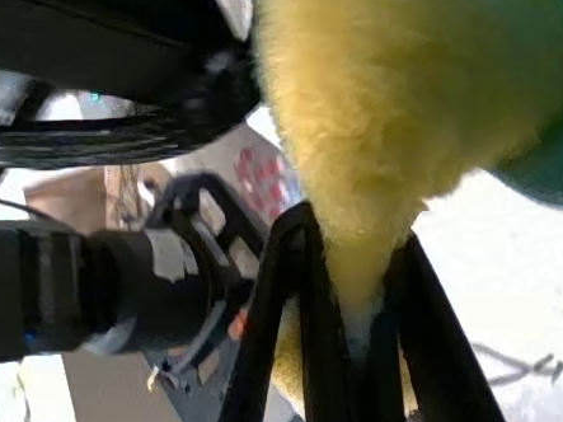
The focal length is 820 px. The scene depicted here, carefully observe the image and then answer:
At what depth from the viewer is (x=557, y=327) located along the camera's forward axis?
0.29 meters

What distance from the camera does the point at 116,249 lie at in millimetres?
513

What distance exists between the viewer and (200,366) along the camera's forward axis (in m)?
0.57

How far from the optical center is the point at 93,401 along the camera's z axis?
5.022 ft

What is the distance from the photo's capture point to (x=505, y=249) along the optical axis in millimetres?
304

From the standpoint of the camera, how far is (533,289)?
298 millimetres

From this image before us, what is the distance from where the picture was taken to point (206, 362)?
571 millimetres

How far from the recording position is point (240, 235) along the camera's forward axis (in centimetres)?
56.4
